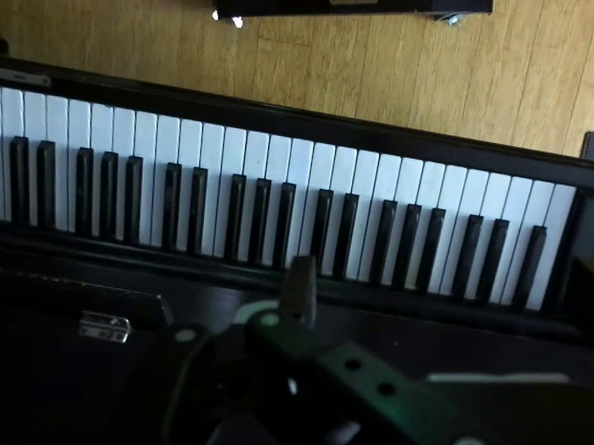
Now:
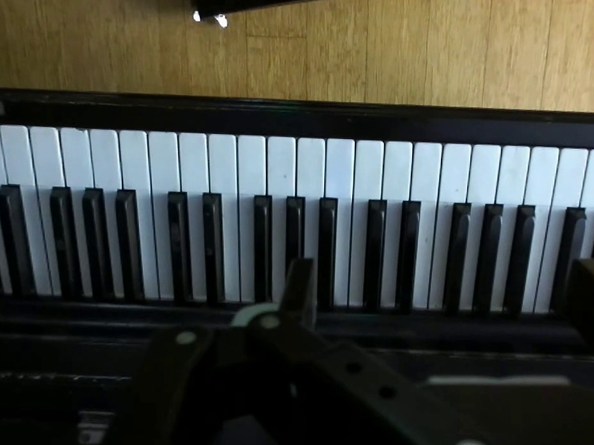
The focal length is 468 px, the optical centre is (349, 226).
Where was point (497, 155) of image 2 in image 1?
[420, 168]
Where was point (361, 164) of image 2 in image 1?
[317, 161]
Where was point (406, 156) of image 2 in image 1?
[351, 159]
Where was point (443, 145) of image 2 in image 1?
[380, 155]
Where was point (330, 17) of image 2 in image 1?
[335, 31]
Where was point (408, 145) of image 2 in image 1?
[353, 151]
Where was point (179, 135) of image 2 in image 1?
[182, 120]
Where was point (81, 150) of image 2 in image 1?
[106, 122]
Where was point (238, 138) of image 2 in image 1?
[226, 128]
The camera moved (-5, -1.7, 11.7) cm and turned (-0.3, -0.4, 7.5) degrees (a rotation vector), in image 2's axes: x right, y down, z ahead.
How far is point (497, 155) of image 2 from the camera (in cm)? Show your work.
In image 1: (420, 168)
Lens distortion: small
Corrected for the turn = (420, 168) rotated by (0.3, 0.4, -7.5) degrees = (415, 156)
Shift in x = 415 − 497 = -82 px
Pixels from centre = 415 − 349 = 66 px
Depth = (focal length × move right − pixels from centre × move ahead) / shift = (468 × (-5) − 66 × 11.7) / (-82) = (-2340 − 772.2) / (-82) = -3112.2 / (-82) = 38.0 cm
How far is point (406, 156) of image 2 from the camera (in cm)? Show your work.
In image 1: (351, 159)
Lens distortion: small
Corrected for the turn = (351, 159) rotated by (0.3, 0.4, -7.5) degrees = (345, 157)
Shift in x = 345 − 406 = -61 px
Pixels from centre = 345 − 349 = -4 px
Depth = (focal length × move right − pixels from centre × move ahead) / shift = (468 × (-5) − (-4) × 11.7) / (-61) = (-2340 − (-46.8)) / (-61) = -2293.2 / (-61) = 37.6 cm
